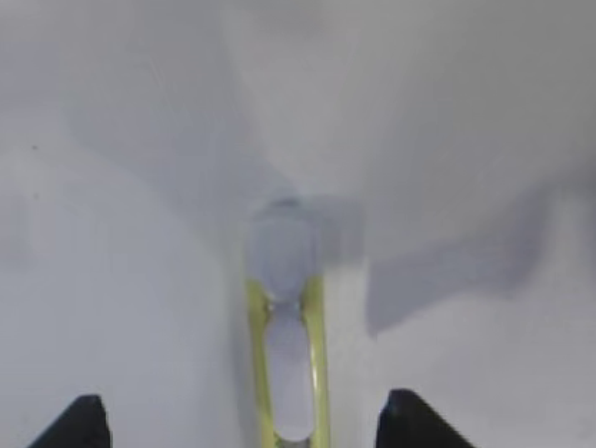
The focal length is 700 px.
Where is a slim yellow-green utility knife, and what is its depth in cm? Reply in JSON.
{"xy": [285, 258], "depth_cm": 13.5}
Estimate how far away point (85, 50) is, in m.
0.135
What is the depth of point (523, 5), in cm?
12.7
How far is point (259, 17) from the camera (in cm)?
13.1
